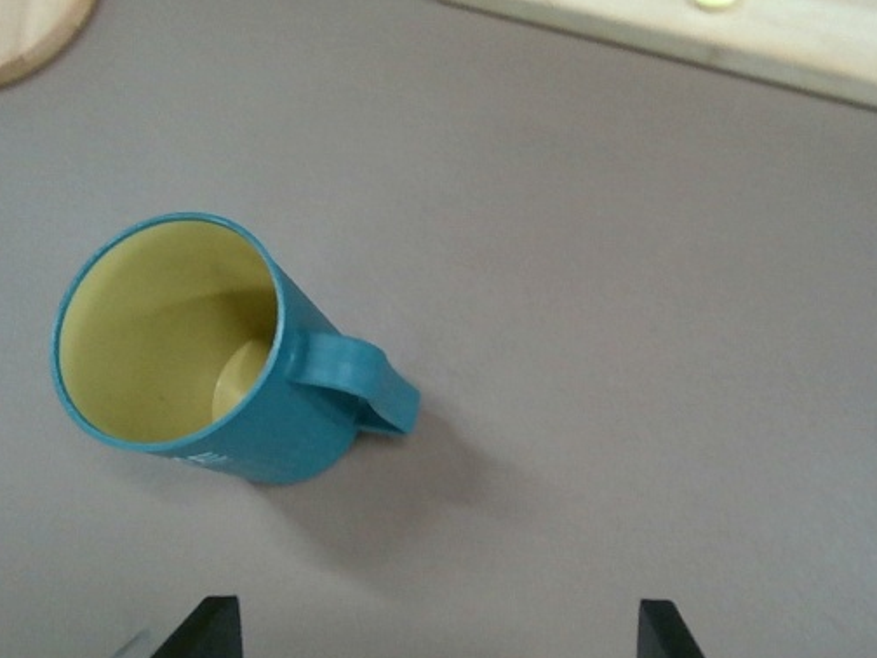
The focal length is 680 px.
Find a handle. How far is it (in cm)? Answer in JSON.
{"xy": [340, 362], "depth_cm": 21.9}
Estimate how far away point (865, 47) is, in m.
0.296
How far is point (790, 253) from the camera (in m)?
0.291
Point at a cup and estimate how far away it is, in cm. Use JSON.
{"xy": [192, 357], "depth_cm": 29.0}
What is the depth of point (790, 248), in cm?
29.2
